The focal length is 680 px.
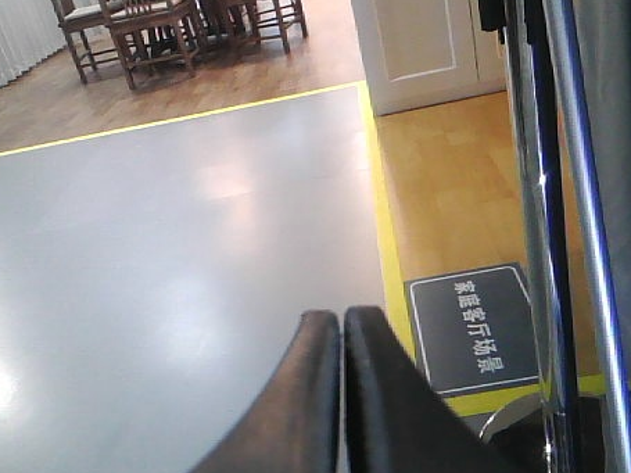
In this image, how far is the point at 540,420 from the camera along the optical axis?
118.8cm

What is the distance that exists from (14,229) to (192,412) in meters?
1.493

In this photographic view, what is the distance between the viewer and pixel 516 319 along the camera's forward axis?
1.495 m

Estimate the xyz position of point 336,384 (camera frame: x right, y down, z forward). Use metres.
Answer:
(0.003, 0.021, 0.099)

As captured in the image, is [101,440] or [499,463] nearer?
[499,463]

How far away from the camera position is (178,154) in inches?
114.59

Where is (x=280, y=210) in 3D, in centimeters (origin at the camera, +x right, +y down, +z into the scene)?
(-11.2, -8.5, 220.3)

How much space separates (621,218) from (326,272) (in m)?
0.847

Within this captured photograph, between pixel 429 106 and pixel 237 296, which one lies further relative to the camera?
pixel 429 106

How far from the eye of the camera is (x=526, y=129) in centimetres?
91.9

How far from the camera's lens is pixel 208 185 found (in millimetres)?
2531

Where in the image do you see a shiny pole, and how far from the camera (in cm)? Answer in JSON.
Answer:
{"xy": [581, 158], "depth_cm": 58.7}

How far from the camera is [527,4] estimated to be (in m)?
0.803

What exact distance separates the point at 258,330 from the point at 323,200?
0.633m

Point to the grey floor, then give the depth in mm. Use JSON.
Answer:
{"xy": [121, 269], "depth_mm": 2125}

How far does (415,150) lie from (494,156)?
0.945 feet

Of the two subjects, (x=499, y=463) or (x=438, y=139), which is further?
(x=438, y=139)

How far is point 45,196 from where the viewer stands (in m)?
2.870

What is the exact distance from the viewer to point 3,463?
151.6cm
